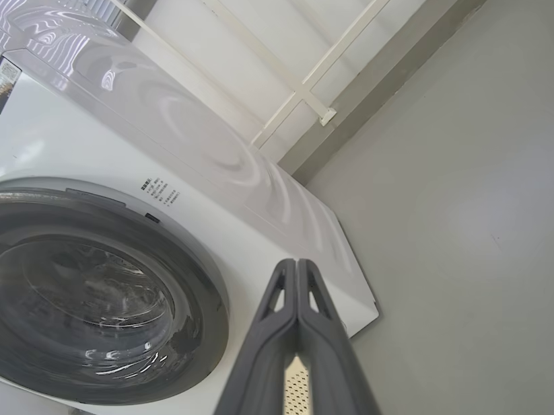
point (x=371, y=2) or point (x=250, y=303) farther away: point (x=371, y=2)
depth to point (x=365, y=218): 85.3 centimeters
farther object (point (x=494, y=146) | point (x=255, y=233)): point (x=494, y=146)
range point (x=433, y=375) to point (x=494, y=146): 45.2 centimeters
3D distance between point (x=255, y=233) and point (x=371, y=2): 92.8 centimeters
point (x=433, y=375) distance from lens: 47.4 centimeters
